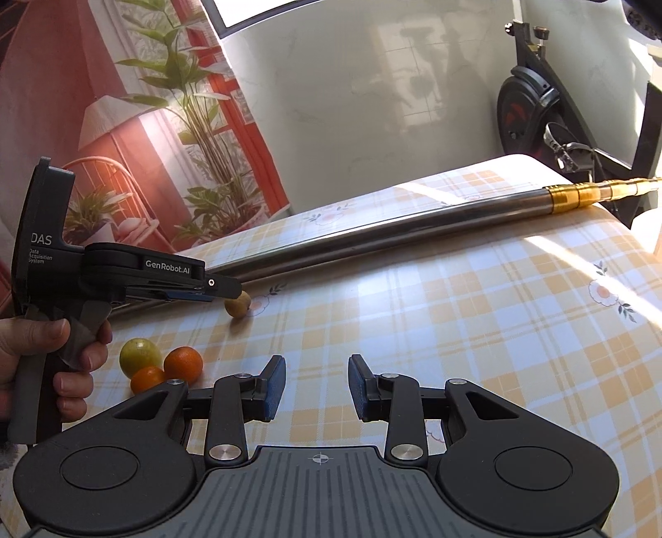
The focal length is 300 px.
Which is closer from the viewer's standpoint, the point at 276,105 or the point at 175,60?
the point at 175,60

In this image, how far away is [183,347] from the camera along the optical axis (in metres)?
0.26

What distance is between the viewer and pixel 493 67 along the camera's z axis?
35.38 inches

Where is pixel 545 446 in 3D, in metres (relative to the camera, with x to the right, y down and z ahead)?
(0.052, 0.035, 0.049)

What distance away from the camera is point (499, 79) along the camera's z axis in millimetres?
928

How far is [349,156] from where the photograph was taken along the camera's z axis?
1.27 metres

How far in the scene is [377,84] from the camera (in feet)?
3.46

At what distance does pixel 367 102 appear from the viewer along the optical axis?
1.11m

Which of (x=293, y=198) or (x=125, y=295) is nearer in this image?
(x=125, y=295)

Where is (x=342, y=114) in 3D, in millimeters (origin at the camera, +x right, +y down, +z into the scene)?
(110, -742, 1153)

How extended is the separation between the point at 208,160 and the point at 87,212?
453 millimetres

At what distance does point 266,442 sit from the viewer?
0.20 metres

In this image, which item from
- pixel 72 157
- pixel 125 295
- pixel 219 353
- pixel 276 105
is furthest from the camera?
pixel 276 105

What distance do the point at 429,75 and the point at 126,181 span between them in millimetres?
1225

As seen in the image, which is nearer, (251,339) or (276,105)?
(251,339)

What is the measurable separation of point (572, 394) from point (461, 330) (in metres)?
0.10

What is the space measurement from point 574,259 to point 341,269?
0.23 metres

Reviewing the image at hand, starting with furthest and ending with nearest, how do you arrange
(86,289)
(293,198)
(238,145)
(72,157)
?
(293,198)
(238,145)
(72,157)
(86,289)

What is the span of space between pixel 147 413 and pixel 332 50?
1345mm

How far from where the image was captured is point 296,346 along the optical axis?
0.26 metres

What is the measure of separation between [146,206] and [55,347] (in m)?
0.91

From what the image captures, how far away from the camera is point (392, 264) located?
0.29 m

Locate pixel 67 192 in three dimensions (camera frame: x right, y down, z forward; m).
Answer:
(-0.168, -0.066, 0.151)
